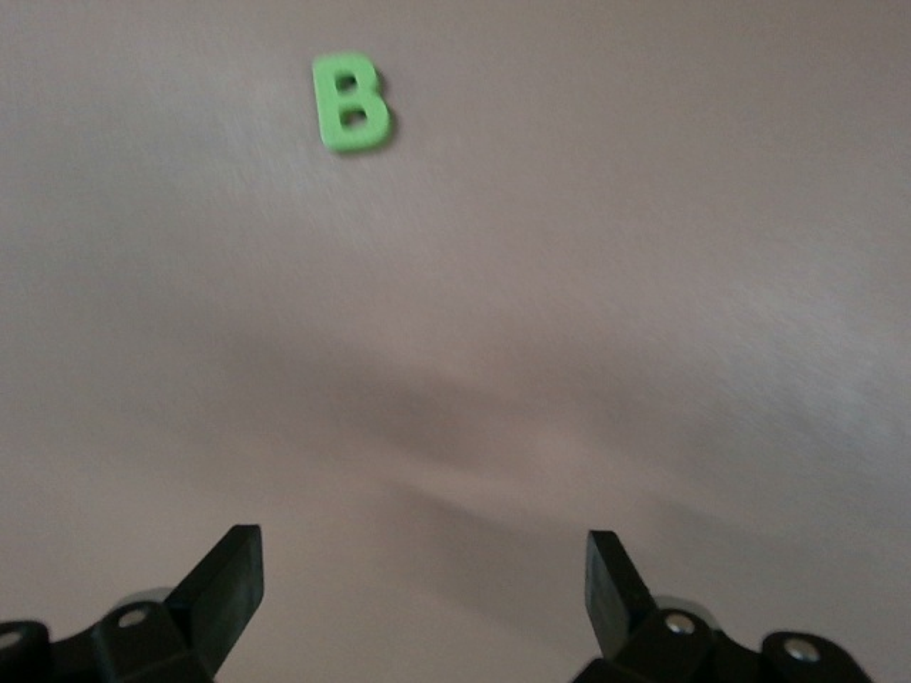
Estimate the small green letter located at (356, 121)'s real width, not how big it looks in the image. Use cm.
2.3
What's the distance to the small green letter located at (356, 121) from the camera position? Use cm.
19.8
